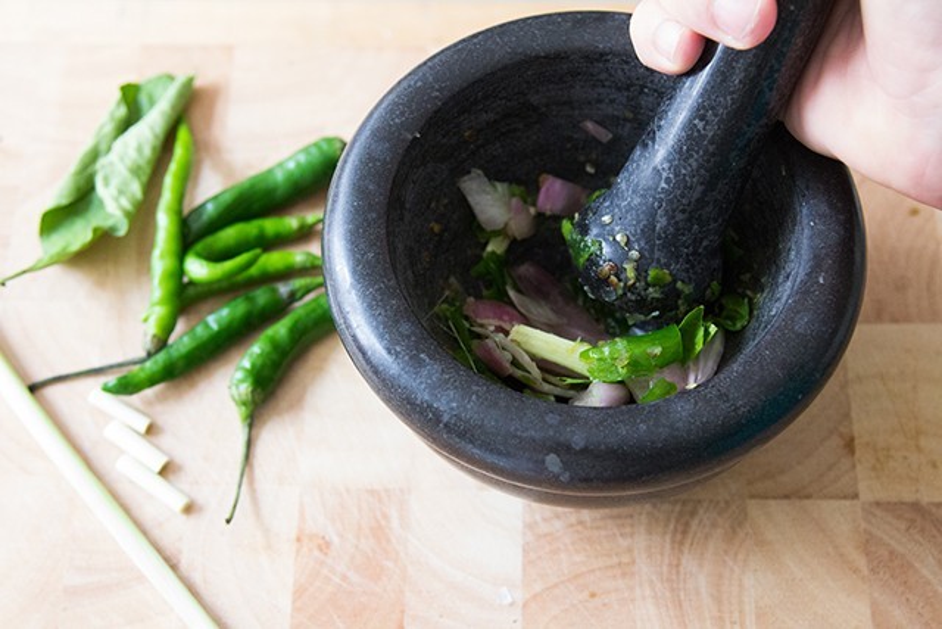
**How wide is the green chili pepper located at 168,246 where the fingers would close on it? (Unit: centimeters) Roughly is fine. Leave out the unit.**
1

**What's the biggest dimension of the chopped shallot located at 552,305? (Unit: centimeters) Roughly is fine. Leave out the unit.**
4

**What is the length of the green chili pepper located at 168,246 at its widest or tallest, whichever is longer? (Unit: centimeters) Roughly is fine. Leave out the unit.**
8

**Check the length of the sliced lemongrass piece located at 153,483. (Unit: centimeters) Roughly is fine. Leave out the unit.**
3

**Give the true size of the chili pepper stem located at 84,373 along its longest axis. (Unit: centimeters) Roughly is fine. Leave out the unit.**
4

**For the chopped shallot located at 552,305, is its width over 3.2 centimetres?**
nope

